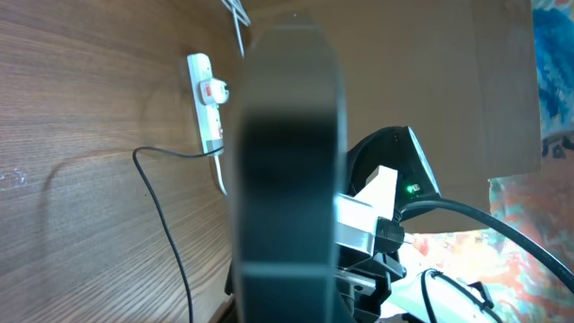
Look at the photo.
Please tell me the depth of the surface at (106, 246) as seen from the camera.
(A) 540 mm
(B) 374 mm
(B)
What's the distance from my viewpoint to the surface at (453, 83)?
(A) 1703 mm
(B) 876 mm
(B)
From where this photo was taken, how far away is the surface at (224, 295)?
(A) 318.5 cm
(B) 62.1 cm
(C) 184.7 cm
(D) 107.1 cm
(B)
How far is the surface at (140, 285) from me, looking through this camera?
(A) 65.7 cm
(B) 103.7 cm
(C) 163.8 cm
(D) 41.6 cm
(D)
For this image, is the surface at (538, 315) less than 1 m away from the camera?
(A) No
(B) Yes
(A)
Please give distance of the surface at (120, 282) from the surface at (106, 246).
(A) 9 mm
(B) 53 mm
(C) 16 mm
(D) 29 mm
(B)
